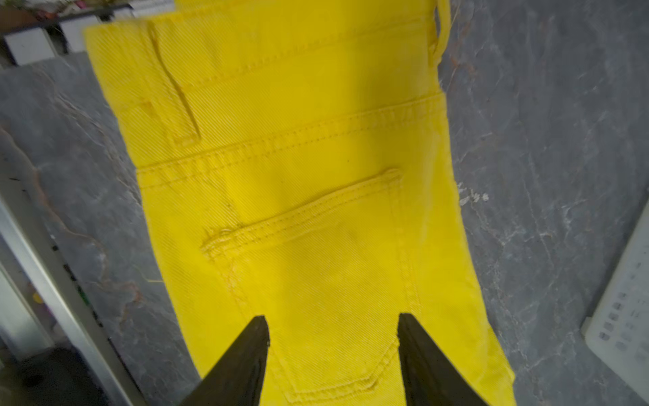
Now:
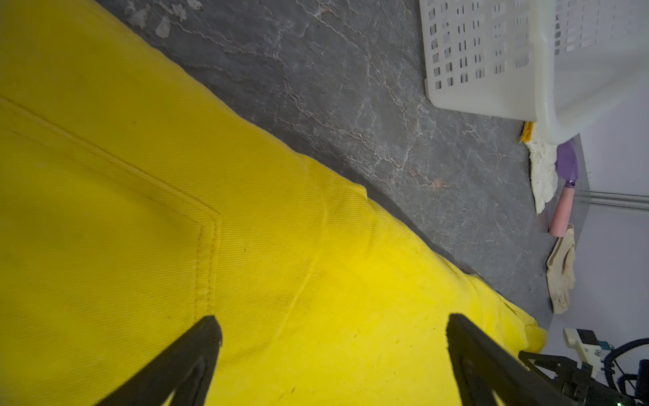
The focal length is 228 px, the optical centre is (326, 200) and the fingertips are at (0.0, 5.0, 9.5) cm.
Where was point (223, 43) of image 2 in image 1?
[483, 222]
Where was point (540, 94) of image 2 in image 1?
out of view
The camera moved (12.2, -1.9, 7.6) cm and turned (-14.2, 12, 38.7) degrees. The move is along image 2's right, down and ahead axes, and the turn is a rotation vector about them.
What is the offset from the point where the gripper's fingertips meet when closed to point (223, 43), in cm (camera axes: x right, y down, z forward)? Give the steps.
Match in image 1: (483, 222)
Lens distortion: small
Without the rotation = (483, 222) rotated by (14.2, -12, -38.7) degrees = (393, 86)
Disparity in x = 393 − 223 = 170 px
Pixels from centre = 393 − 326 = 67 px
Depth = (focal length × move right − pixels from centre × move ahead) ÷ disparity = (228 × 12.2 − 67 × 7.6) ÷ 170 = (2781.6 − 509.2) ÷ 170 = 2272.4 ÷ 170 = 13.4 cm
Right of the camera ≈ -6.1 cm
Down from the camera ≈ -8.6 cm
Offset = (right, down, depth) − fingertips = (-6.1, -8.6, 13.4) − (0.0, 5.0, 9.5) = (-6.1, -13.6, 3.9) cm
Between the fingers? no
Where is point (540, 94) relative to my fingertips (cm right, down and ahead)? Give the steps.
Match in image 1: out of view, so can't triangulate
Depth by eye ≈ 13.2 cm
Right of the camera ≈ 12.5 cm
Down from the camera ≈ -5.8 cm
Offset = (right, down, depth) − fingertips = (12.5, -5.8, 13.2) − (0.0, 5.0, 9.5) = (12.5, -10.8, 3.7) cm
Between the fingers? no
